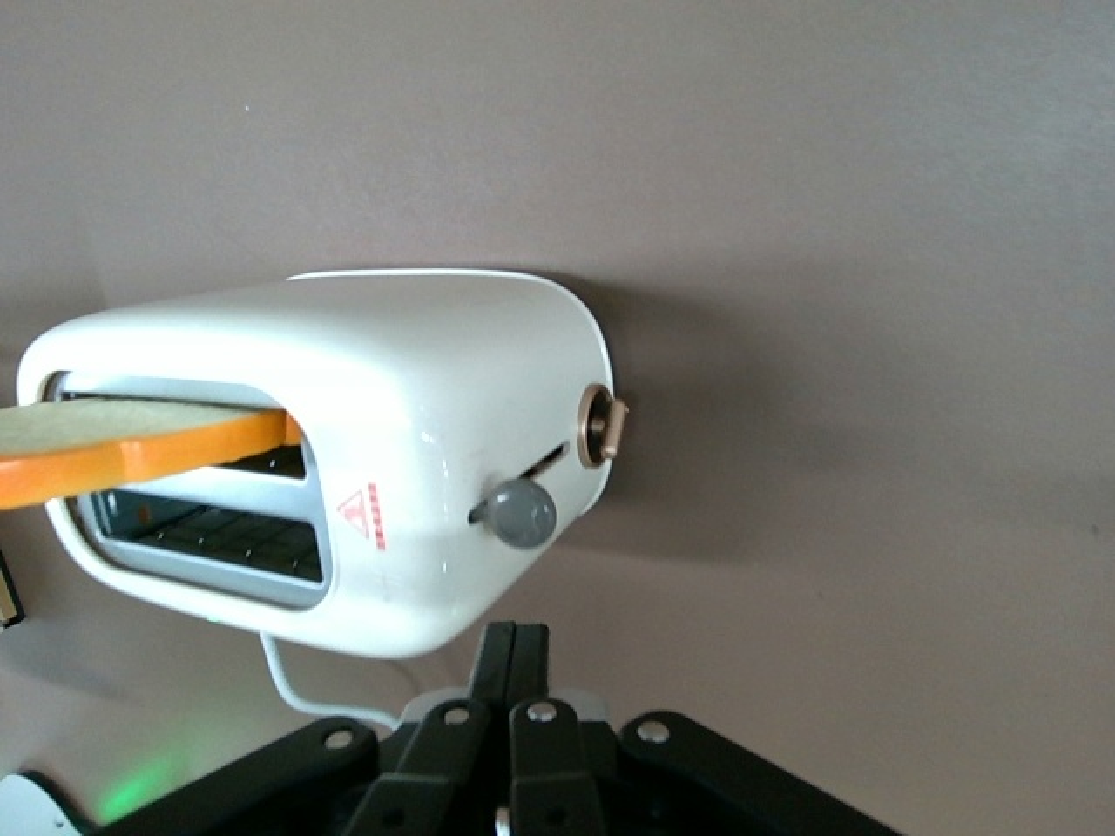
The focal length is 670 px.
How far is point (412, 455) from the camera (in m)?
0.211
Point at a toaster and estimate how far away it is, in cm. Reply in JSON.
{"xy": [446, 392], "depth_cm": 22.0}
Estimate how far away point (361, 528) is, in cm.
22.4
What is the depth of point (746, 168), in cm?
29.6
